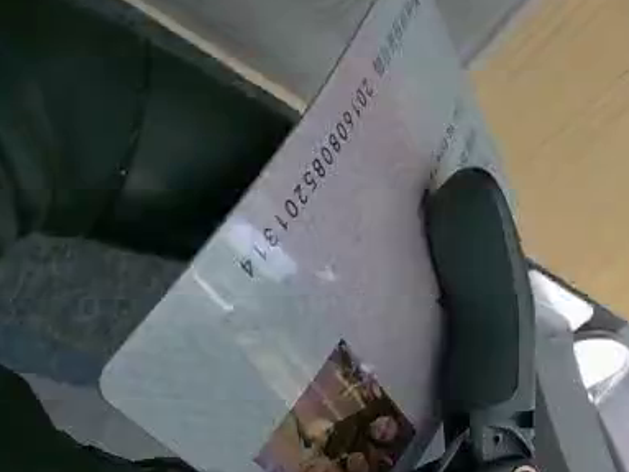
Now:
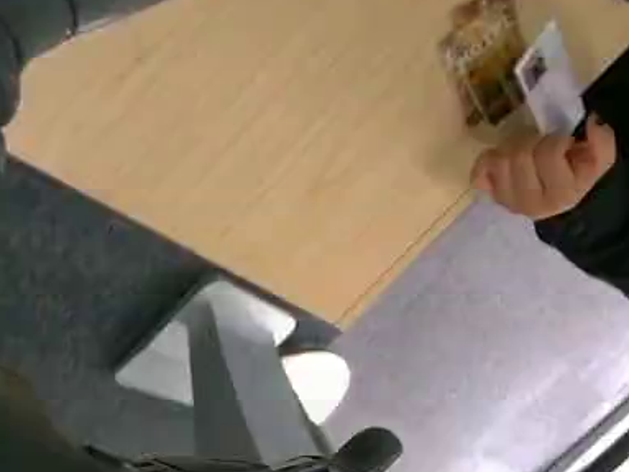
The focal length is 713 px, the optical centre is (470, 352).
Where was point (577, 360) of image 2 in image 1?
out of view
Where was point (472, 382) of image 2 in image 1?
out of view
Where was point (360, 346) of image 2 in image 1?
out of view
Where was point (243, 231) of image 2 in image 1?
out of view
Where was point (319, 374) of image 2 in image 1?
[602, 361]
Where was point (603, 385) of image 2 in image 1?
out of view
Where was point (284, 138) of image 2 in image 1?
out of view
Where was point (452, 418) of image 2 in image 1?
out of view
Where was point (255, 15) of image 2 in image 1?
out of view
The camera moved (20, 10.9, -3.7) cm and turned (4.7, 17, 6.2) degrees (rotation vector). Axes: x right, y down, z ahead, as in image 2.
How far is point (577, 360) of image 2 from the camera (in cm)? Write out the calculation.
Match in image 1: out of view, so can't triangulate
Depth ~ 273.2 cm
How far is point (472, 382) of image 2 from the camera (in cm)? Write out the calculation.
Match in image 1: out of view, so can't triangulate
Depth ~ 240.6 cm
